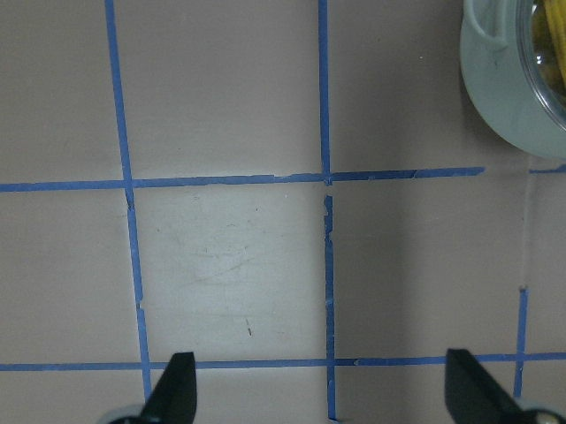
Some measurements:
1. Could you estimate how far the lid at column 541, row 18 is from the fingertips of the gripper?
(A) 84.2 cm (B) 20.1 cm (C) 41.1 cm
C
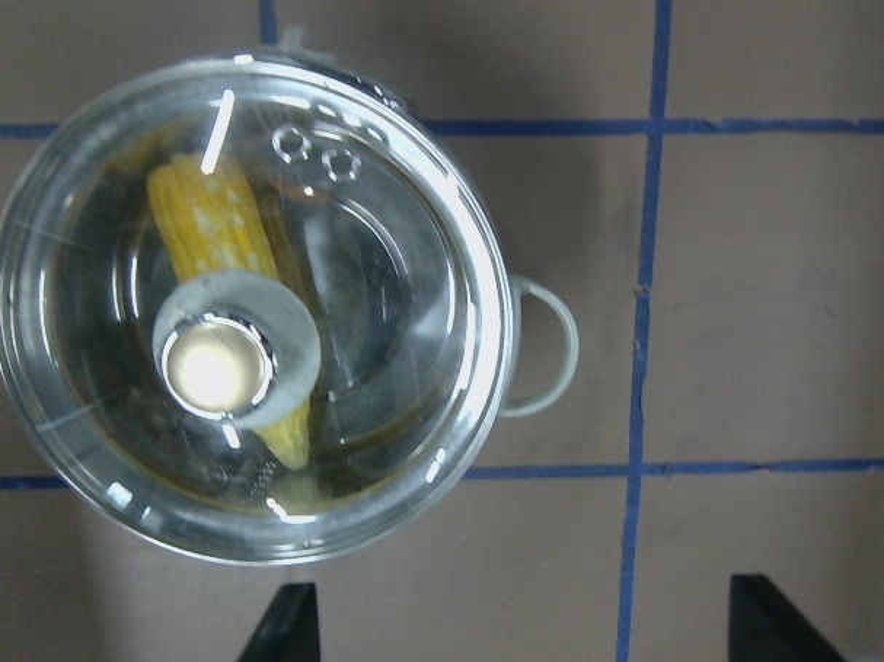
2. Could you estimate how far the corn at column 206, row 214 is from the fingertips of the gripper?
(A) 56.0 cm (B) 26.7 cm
B
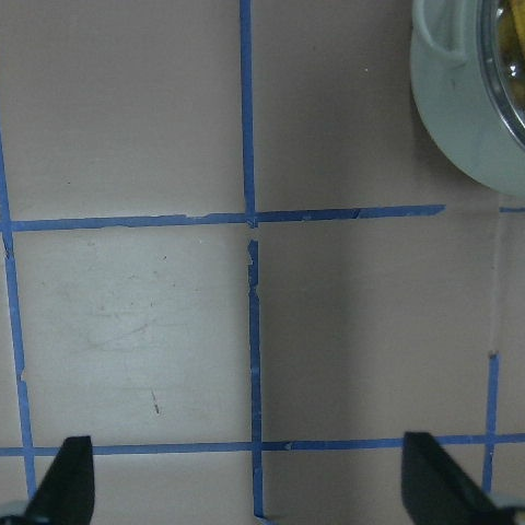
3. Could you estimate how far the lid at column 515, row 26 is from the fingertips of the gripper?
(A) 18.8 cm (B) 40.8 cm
B
